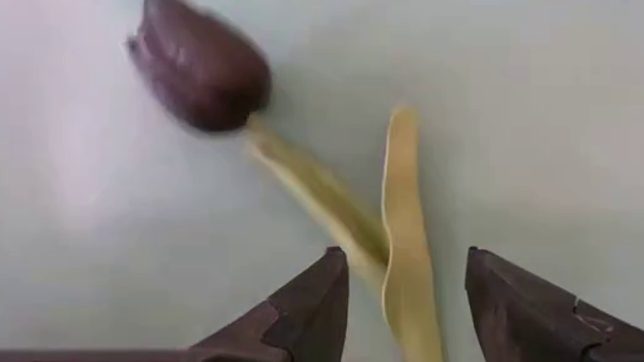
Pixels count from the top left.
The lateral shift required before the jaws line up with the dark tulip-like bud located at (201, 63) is 6.4 centimeters to the left.
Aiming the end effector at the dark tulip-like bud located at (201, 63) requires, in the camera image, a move up.
